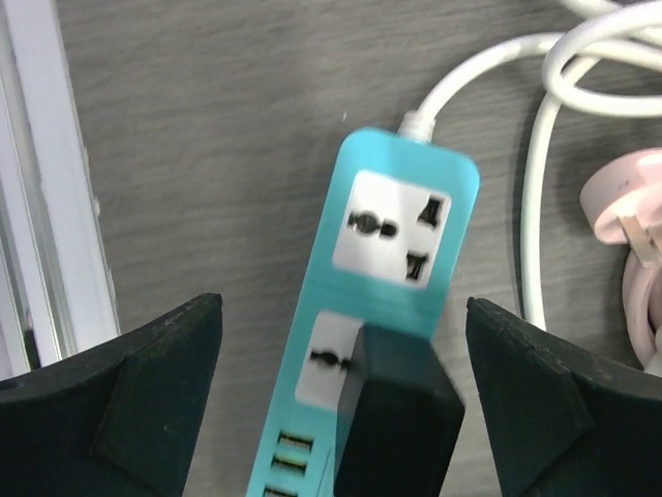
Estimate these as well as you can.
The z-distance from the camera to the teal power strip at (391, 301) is 15.1 cm.
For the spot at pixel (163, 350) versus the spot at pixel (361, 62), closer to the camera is the spot at pixel (163, 350).
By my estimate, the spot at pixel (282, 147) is 17.9 cm from the camera.
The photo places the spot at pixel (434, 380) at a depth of 11.3 cm.
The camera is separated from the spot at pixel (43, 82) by 19.4 cm.
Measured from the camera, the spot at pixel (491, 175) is 17.5 cm away.
